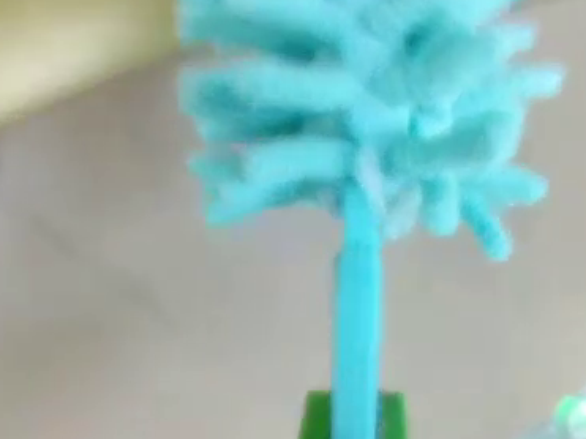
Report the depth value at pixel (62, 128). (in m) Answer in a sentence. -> Pixel (62, 128) lies at roughly 0.305 m from the camera.
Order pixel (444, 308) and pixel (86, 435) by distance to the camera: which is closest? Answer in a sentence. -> In the comparison between pixel (444, 308) and pixel (86, 435), the closer to the camera is pixel (86, 435).
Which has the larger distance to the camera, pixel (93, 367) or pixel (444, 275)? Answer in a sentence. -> Depth comparison of pixel (93, 367) and pixel (444, 275): the farther is pixel (444, 275).
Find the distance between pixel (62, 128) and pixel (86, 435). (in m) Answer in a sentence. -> As the crow flies, pixel (62, 128) to pixel (86, 435) is 0.186 m.
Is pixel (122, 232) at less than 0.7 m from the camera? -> Yes
